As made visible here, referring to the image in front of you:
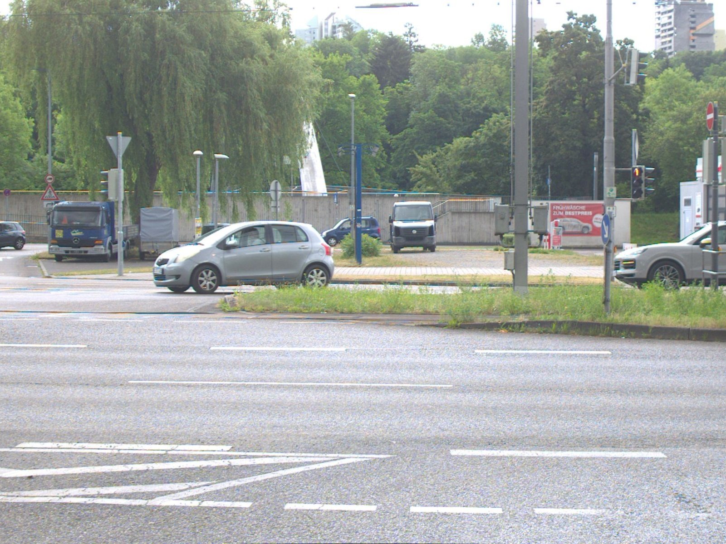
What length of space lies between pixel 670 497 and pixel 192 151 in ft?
199

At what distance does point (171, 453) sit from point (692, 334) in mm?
10126

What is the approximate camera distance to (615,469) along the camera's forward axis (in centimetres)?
1029

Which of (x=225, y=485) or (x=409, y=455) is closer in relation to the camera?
(x=225, y=485)

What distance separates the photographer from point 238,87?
69.9 m

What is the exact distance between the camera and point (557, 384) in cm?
1519

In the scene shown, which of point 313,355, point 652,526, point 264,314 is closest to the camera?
point 652,526

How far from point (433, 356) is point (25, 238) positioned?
64.8 metres

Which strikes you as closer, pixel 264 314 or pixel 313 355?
pixel 313 355

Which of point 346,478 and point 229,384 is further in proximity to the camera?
point 229,384

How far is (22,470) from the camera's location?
1001 cm

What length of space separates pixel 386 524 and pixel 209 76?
61668 millimetres

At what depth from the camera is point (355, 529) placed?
8084mm

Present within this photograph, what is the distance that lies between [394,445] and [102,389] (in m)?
4.36

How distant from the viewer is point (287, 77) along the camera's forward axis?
7131 centimetres

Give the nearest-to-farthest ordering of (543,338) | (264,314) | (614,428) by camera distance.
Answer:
(614,428) < (543,338) < (264,314)

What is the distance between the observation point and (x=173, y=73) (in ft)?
226

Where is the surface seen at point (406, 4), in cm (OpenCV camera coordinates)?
(85, -516, 3011)

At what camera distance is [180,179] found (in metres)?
77.0

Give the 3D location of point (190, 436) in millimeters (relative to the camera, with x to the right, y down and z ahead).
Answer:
(-1272, 1208, 11469)

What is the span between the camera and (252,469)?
33.1 ft

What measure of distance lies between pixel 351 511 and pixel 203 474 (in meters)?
1.49

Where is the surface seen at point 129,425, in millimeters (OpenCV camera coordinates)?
(-1826, 1194, 12117)
